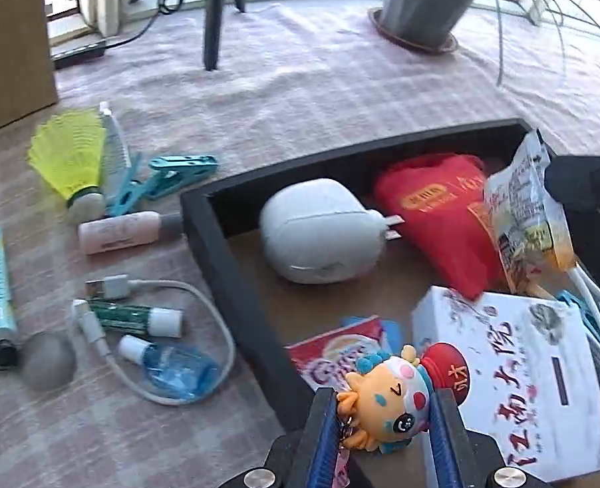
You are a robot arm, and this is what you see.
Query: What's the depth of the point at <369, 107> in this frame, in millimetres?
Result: 381 mm
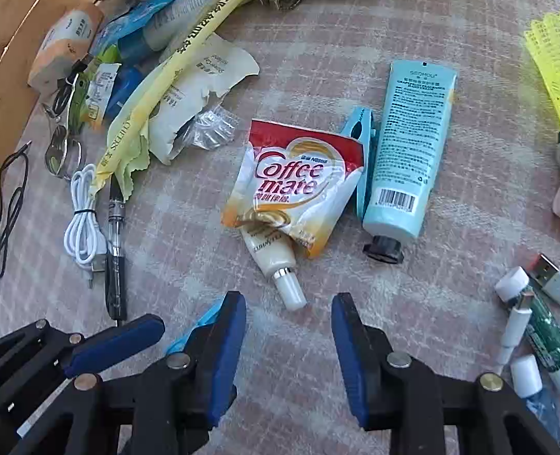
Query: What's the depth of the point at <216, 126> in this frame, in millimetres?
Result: 175 mm
